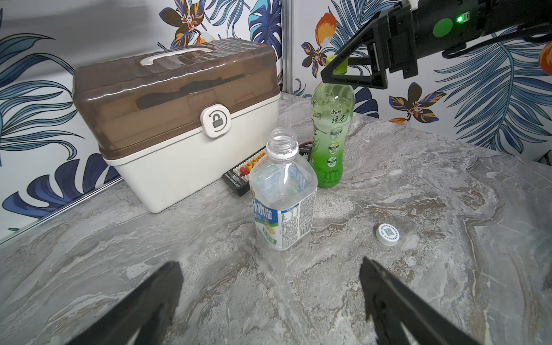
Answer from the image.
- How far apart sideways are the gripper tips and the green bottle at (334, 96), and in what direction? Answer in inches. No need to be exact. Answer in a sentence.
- The horizontal offset in the image from the tool tip to the green bottle at (334, 96) is 4 in to the right.
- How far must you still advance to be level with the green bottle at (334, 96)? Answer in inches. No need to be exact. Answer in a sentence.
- Along the tool axis, the green bottle at (334, 96) sits beyond the tool tip by 9 in.
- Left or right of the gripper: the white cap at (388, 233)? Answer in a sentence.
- The lateral correction needed for the white cap at (388, 233) is to the right.
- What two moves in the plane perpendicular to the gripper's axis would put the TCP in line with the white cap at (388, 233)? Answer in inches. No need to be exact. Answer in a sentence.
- To line the gripper up with the white cap at (388, 233) in its own frame, it should move 7 in to the right and 5 in down.
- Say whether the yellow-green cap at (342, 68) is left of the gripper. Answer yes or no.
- No.
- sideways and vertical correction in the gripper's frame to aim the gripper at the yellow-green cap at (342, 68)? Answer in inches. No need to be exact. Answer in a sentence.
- In the gripper's frame, pointing the fingers straight at the yellow-green cap at (342, 68) calls for a shift of 4 in to the right and 3 in up.
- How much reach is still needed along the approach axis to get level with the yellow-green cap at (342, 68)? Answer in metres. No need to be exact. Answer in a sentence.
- The remaining forward travel before the fingers are even with the yellow-green cap at (342, 68) is 0.24 m.
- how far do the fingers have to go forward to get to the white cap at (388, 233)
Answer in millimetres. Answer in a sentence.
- Along the tool axis, the white cap at (388, 233) sits beyond the tool tip by 160 mm.
